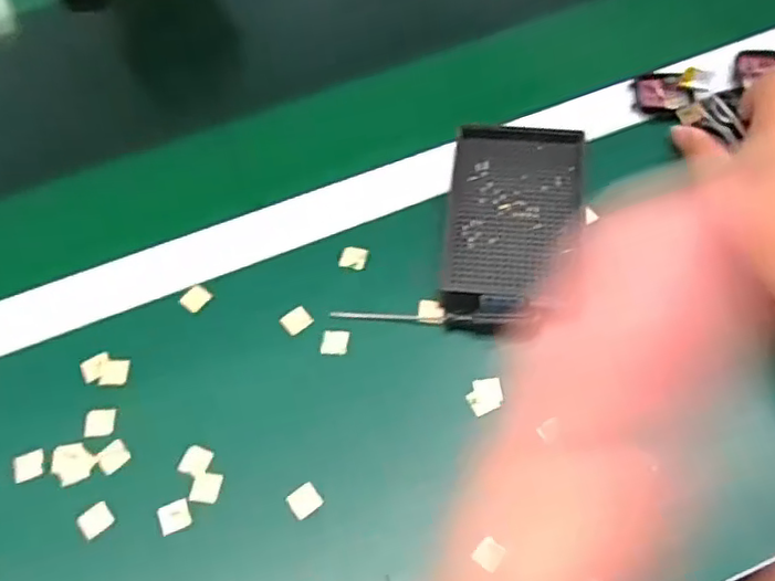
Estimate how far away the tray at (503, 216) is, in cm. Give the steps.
Opposite edges: (516, 127), (496, 331)
True span: about 13.7 cm
Span in pixels = sqrt((516 - 496)^2 + (331 - 127)^2) = 205 px
Focal length: about 670 px
Distance from the camera = focal length * true span / span in pixels = 670 * 13.7 / 205 = 44.8 cm
